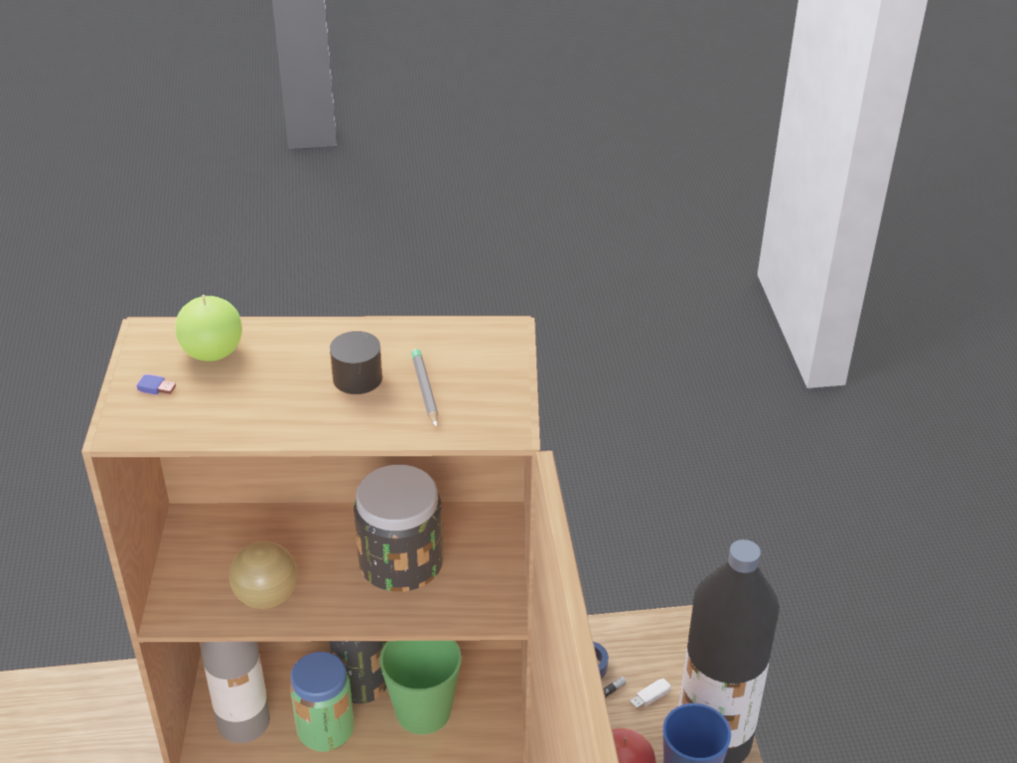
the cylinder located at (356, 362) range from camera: 126 cm.
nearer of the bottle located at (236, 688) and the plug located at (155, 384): The plug.
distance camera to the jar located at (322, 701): 152 cm.
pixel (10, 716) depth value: 162 cm.
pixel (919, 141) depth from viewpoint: 379 cm.
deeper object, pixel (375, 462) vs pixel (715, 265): Pixel (715, 265).
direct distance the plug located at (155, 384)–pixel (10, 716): 57 cm.
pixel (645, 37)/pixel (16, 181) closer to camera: Pixel (16, 181).
